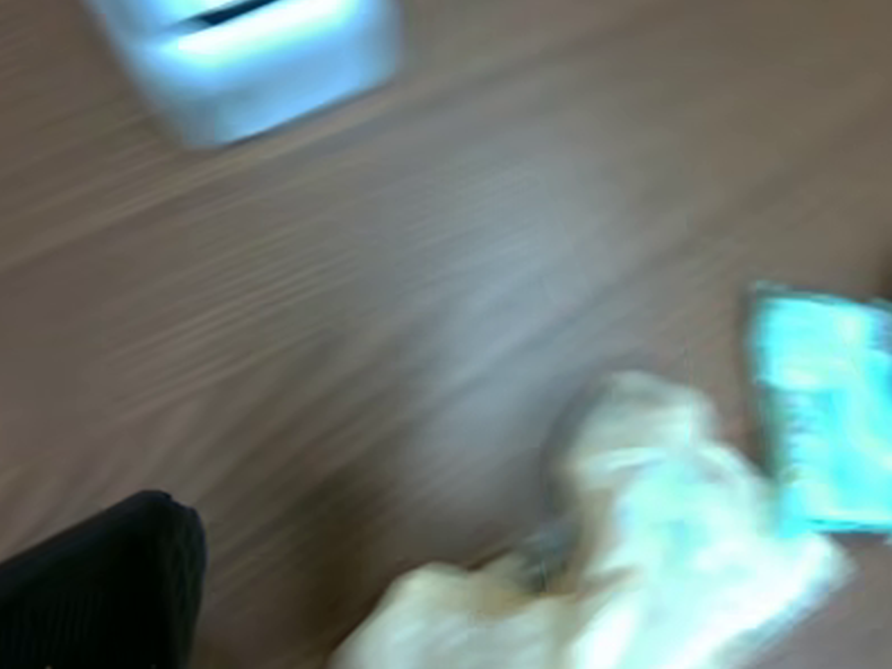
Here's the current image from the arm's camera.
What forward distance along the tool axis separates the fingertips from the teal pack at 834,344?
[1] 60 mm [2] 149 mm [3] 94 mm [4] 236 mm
4
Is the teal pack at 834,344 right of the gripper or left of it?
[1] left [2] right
2
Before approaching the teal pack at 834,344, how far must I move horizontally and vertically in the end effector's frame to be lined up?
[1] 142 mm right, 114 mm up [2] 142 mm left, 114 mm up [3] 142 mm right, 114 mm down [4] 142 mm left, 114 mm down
3
